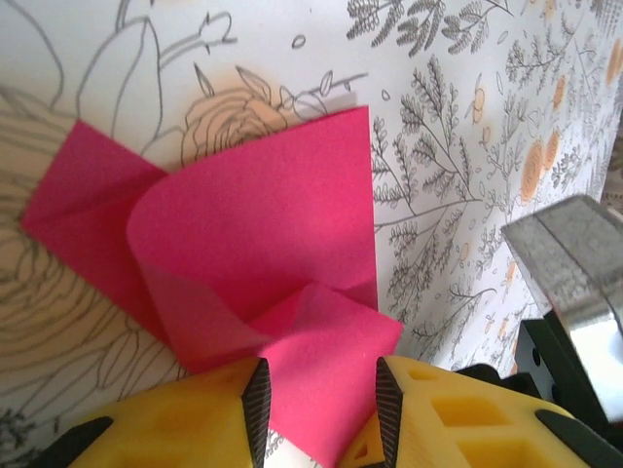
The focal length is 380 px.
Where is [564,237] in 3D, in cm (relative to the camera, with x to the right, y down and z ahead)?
(6.0, 0.1, 9.0)

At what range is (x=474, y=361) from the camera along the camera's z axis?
0.241 metres

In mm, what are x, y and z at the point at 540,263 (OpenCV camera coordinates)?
(52, 7, 87)

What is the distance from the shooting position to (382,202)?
0.396ft

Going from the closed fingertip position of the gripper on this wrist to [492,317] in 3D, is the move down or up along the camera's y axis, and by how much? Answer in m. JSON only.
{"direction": "down", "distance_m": 0.020}

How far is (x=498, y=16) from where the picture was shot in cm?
15.2

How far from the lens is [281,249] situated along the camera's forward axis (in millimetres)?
90

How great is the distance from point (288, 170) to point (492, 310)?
206 millimetres

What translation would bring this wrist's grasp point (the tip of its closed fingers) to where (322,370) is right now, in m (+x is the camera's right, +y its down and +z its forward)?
(0.000, 0.004, 0.013)

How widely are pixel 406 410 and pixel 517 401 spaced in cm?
2.0

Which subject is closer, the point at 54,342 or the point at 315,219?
the point at 54,342

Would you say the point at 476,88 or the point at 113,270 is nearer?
the point at 113,270

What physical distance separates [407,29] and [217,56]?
0.066m

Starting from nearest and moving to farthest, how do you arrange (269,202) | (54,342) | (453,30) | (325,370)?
(54,342)
(269,202)
(325,370)
(453,30)

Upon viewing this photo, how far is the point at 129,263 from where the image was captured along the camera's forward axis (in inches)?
2.60

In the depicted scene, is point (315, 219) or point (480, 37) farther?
point (480, 37)

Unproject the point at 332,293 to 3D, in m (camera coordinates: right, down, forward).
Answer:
(0.005, 0.016, 0.104)

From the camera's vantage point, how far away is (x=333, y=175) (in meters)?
0.098

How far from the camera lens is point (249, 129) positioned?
3.08 inches

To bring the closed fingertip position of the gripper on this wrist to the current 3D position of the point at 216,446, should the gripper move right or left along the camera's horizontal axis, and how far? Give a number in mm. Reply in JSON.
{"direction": "left", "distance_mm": 16}

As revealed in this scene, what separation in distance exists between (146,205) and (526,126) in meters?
0.211

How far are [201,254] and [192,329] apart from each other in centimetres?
1.6

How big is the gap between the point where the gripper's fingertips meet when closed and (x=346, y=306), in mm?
21

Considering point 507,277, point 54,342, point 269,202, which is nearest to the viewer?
point 54,342

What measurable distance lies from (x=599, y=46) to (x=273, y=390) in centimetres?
35.6

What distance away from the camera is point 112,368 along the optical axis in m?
0.069

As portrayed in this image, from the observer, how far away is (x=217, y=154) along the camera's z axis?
0.240ft
